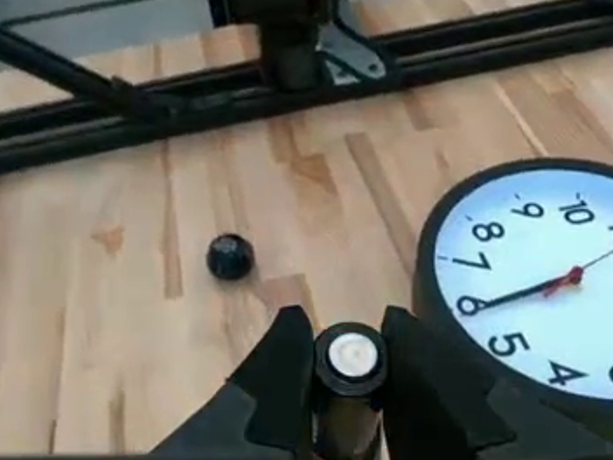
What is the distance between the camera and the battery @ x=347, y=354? around 9.1cm
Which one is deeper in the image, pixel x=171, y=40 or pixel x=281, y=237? pixel x=171, y=40
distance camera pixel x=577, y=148 around 49.0cm
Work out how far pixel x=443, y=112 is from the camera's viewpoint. around 53.9cm
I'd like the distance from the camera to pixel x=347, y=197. around 47.4cm
